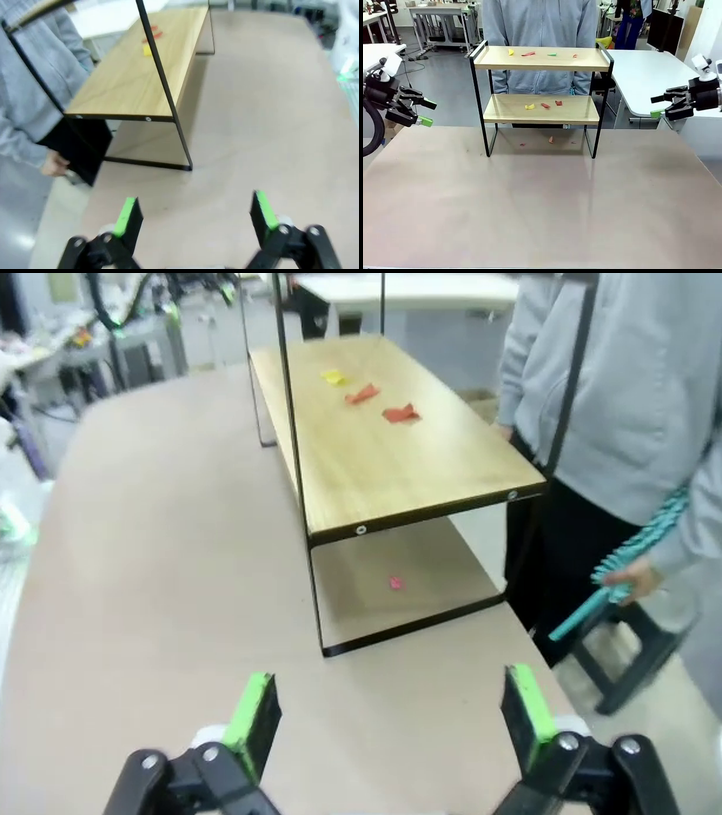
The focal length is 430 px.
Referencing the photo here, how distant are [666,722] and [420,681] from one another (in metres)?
1.313

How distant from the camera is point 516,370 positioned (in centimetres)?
68.5

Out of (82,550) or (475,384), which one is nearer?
(82,550)

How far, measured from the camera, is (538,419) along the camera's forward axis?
23.47 inches

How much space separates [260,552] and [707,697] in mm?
1646

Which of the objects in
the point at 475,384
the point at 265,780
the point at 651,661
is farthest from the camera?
the point at 475,384

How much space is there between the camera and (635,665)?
3.112 feet

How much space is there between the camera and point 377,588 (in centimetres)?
46.0

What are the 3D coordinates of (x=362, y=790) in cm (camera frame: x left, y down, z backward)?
(-0.1, 20.4, -31.1)

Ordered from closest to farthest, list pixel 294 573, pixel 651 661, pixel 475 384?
pixel 294 573 → pixel 651 661 → pixel 475 384

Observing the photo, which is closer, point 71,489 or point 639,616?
point 71,489

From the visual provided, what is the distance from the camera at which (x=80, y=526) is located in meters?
0.545

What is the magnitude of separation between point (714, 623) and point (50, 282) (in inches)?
193.71

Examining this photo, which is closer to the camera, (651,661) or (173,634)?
(173,634)

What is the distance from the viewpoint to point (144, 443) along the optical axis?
0.698 meters

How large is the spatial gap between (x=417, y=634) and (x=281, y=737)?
0.542 feet

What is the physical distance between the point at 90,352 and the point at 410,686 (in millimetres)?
2225

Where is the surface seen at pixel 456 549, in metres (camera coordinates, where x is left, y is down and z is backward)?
(-0.114, 0.006, -0.502)

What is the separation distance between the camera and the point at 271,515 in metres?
0.551

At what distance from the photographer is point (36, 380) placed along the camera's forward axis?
1836 mm

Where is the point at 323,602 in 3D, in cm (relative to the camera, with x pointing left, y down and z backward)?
(4.0, 6.2, -44.8)

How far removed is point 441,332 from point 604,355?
2.996 metres

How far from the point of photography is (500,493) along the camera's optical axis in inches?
12.71
